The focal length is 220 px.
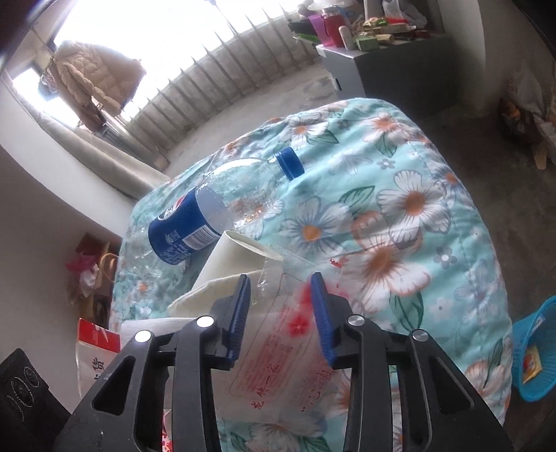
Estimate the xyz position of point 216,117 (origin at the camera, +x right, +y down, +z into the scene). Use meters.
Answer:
(-0.580, -1.018, 1.790)

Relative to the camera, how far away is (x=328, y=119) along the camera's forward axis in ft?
0.870

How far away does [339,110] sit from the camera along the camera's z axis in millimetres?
266

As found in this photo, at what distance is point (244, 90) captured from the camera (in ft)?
5.728

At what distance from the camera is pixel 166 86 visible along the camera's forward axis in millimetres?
1472

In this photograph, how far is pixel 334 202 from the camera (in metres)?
0.186

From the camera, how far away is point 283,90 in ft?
4.839

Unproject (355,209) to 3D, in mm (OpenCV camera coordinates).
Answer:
(63, -13, 169)

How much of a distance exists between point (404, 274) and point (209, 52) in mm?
2072

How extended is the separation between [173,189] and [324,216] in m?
0.333

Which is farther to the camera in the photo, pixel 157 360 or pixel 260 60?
pixel 260 60

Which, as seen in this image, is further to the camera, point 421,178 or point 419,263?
point 421,178

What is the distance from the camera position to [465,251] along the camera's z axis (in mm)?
111

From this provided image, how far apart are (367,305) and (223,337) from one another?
0.333 ft

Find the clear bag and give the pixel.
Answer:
(288, 348)

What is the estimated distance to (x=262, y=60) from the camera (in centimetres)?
150.3

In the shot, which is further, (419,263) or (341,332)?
(419,263)

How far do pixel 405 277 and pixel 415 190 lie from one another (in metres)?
0.072
